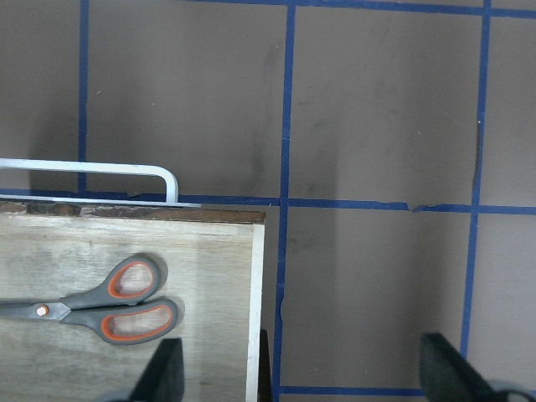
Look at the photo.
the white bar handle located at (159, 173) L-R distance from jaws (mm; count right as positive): -106
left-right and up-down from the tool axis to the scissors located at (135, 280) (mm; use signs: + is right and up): [-138, -33]
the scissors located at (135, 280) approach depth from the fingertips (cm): 19.8
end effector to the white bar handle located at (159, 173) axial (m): 0.176
